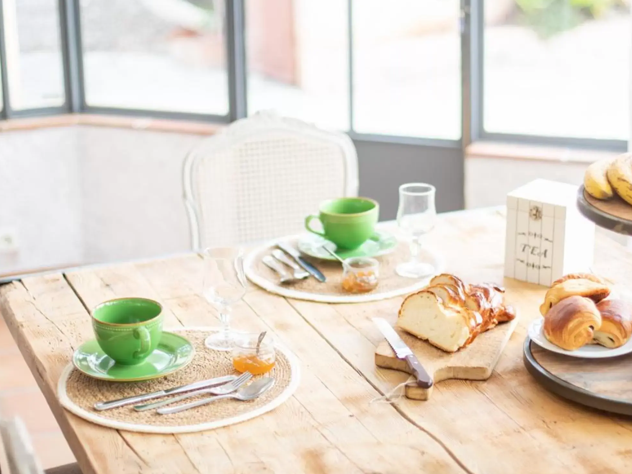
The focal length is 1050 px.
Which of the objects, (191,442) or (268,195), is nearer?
(191,442)

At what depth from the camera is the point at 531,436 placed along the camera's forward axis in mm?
1431

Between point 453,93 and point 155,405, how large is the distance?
2.34m

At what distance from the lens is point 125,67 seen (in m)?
4.10

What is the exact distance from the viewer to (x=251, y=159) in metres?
2.63

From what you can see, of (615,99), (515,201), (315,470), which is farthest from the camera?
(615,99)

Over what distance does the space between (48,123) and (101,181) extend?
30cm

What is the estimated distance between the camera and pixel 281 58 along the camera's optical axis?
3891 mm

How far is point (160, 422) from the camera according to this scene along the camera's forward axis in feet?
4.89

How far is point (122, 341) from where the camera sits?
1.59m

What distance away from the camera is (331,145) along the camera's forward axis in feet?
8.73

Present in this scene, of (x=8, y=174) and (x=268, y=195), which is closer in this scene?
(x=268, y=195)

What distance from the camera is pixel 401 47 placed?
3.69 m

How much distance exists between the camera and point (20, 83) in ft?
13.3

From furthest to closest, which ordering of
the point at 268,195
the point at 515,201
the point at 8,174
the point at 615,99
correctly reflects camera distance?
the point at 8,174 → the point at 615,99 → the point at 268,195 → the point at 515,201

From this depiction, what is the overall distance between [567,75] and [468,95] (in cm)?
34

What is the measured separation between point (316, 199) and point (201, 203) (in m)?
0.29

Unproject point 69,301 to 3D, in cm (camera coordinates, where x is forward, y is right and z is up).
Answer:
(198, -46, -12)

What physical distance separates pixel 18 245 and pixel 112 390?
2625mm

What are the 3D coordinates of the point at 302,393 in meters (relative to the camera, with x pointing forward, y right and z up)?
(1.58, -0.02, -0.24)

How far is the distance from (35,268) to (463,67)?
185 centimetres

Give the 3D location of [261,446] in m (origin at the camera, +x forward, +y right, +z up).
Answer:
(1.43, -0.07, -0.28)
